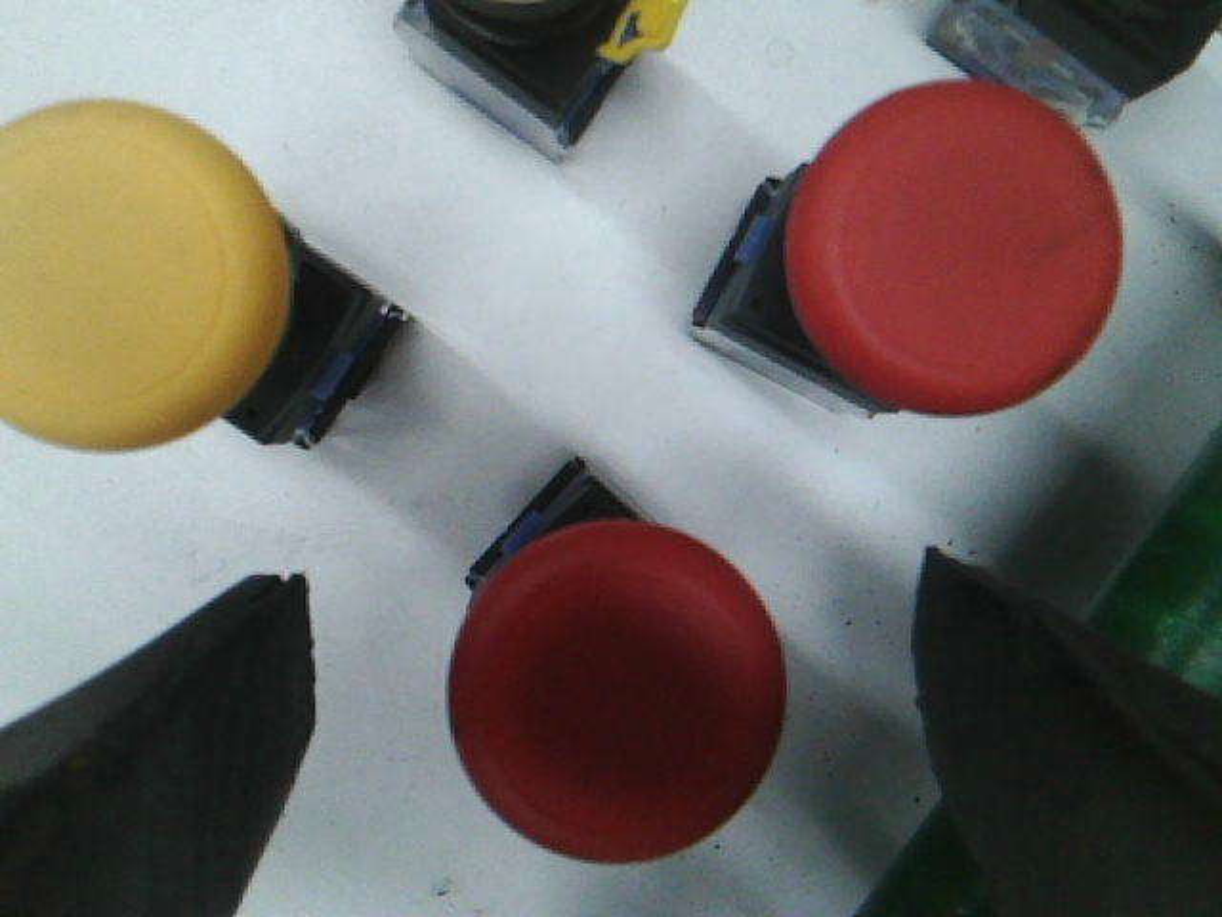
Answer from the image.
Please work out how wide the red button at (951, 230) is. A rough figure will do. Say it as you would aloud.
four centimetres
